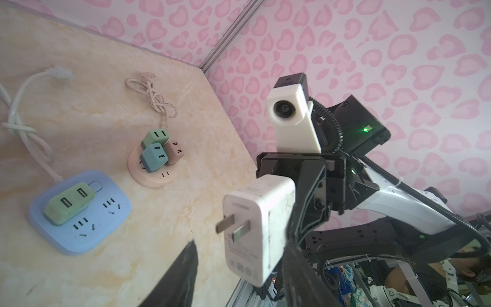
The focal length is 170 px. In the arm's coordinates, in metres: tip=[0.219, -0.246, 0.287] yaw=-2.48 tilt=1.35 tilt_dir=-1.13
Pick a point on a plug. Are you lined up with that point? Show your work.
Plug: at (72, 200)
Where the gripper would land if lowered straight down: (87, 306)
Gap right in the image ≈ -0.081 m
Gap up in the image ≈ 0.083 m
Image right, in the arm's axes = (cos(yaw), sin(yaw)) = (cos(-2.48), sin(-2.48)) = (-0.789, -0.614)
Image up, in the arm's axes = (-sin(yaw), cos(yaw)) = (0.614, -0.789)
Move = gap right · image right + gap up · image up = -0.081 · (-0.789, -0.614) + 0.083 · (0.614, -0.789) = (0.115, -0.016) m
Target = tip + move = (0.219, -0.246) + (0.115, -0.016) = (0.334, -0.262) m
Distance to move = √(0.115² + (-0.016)²) = 0.116 m
Lined up (within 0.02 m)? 0.116 ≥ 0.02, so no
